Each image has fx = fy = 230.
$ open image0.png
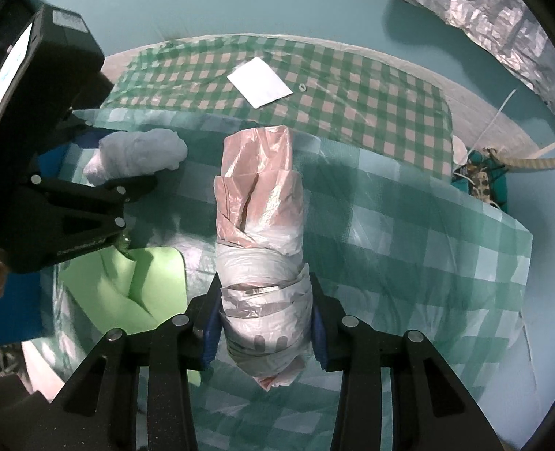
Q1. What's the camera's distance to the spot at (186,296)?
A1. 15.7 centimetres

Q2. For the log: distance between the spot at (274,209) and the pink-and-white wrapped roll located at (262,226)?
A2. 0.8 centimetres

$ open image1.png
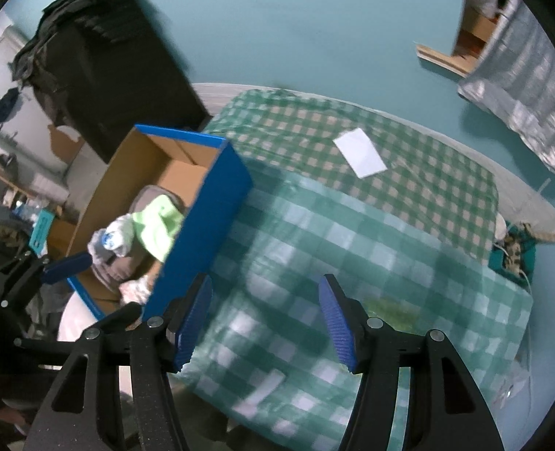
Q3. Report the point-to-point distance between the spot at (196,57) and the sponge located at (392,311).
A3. 110.8 centimetres

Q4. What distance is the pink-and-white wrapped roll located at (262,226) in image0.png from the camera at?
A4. 8.7 centimetres

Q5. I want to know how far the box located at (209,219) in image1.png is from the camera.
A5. 28.1 centimetres

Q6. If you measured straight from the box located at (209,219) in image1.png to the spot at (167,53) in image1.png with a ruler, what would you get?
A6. 98.1 centimetres

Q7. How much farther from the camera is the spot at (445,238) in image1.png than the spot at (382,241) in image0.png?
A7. 41.0 centimetres

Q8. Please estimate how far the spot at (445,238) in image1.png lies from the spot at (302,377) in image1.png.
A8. 60.4 centimetres

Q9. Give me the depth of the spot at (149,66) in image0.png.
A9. 57.8 centimetres

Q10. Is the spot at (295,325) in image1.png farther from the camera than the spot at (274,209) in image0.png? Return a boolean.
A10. true

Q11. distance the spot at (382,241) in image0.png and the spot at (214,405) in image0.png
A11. 19.4 centimetres

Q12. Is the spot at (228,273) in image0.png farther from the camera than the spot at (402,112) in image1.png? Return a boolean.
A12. false

